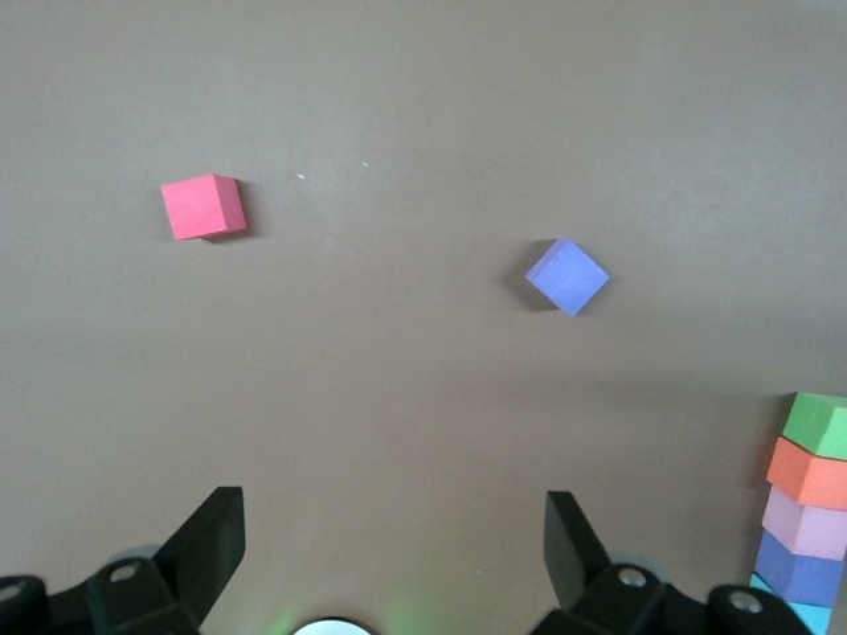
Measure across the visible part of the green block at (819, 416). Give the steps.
True size ~ 6.6 cm
Opposite edges: (814, 453), (822, 396)
Size in pixels = sqrt((822 - 814)**2 + (453 - 396)**2) = 58 px
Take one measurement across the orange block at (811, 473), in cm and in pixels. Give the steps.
True size ~ 5.8 cm
Opposite edges: (801, 504), (818, 457)
Size in pixels = sqrt((818 - 801)**2 + (504 - 457)**2) = 50 px
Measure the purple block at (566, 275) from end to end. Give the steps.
True size ~ 6.7 cm
Opposite edges: (544, 255), (590, 297)
Size in pixels = sqrt((590 - 544)**2 + (297 - 255)**2) = 62 px
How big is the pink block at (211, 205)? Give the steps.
True size ~ 7.6 cm
Opposite edges: (168, 215), (238, 199)
Size in pixels = sqrt((238 - 168)**2 + (215 - 199)**2) = 72 px
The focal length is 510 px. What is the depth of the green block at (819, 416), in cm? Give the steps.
Depth = focal length * true size / size in pixels = 510 * 6.6 / 58 = 58.0 cm
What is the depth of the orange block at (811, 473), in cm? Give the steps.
Depth = focal length * true size / size in pixels = 510 * 5.8 / 50 = 59.2 cm
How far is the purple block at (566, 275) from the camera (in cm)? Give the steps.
Depth = focal length * true size / size in pixels = 510 * 6.7 / 62 = 55.1 cm
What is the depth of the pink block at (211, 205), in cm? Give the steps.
Depth = focal length * true size / size in pixels = 510 * 7.6 / 72 = 53.8 cm
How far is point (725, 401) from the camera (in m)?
0.630
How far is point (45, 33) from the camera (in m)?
0.572
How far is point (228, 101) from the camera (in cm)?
58.0
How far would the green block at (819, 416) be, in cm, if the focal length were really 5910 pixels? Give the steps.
Depth = focal length * true size / size in pixels = 5910 * 6.6 / 58 = 672.5 cm
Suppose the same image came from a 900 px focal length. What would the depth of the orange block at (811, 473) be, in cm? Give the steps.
Depth = focal length * true size / size in pixels = 900 * 5.8 / 50 = 104.4 cm
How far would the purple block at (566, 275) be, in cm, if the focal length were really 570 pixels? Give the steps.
Depth = focal length * true size / size in pixels = 570 * 6.7 / 62 = 61.6 cm
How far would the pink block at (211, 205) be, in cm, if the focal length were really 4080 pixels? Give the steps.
Depth = focal length * true size / size in pixels = 4080 * 7.6 / 72 = 430.7 cm
